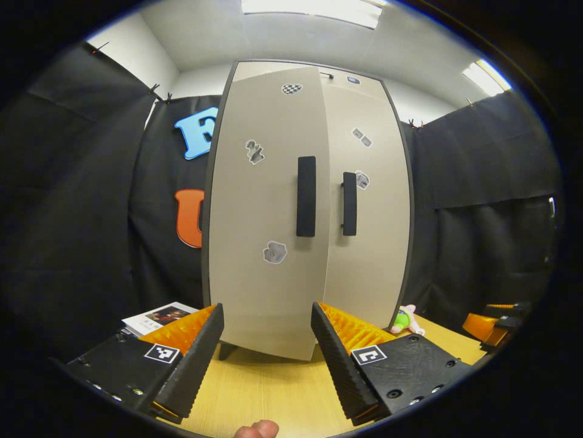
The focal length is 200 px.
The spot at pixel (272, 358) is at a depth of 40.9 centimetres.
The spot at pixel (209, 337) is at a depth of 9.4 centimetres.
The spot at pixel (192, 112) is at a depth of 82.3 centimetres.
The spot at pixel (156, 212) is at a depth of 72.4 centimetres.
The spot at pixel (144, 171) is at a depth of 70.8 centimetres.
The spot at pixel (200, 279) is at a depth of 76.1 centimetres.
